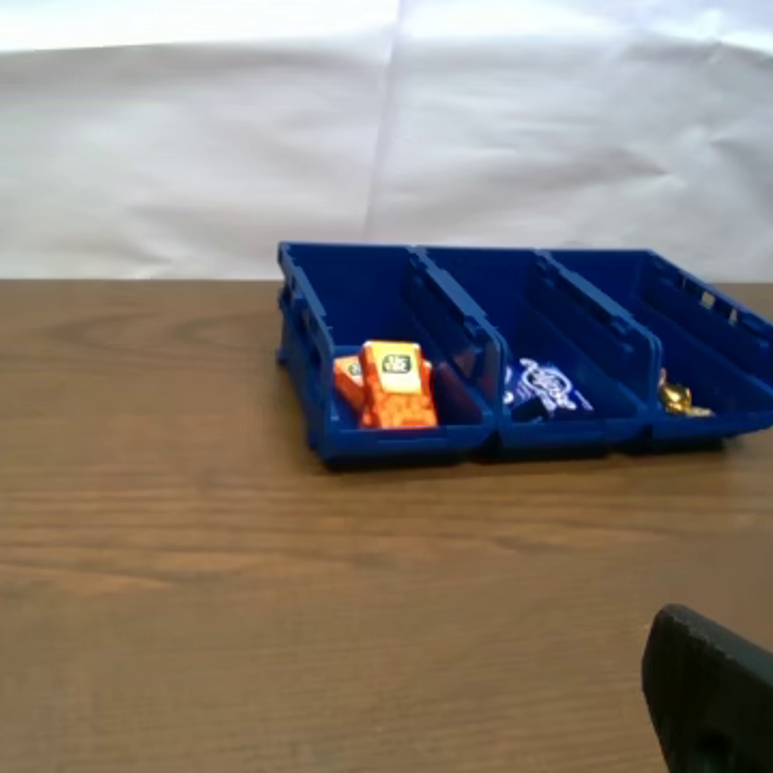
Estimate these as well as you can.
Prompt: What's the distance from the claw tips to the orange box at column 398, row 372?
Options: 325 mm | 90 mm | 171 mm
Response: 325 mm

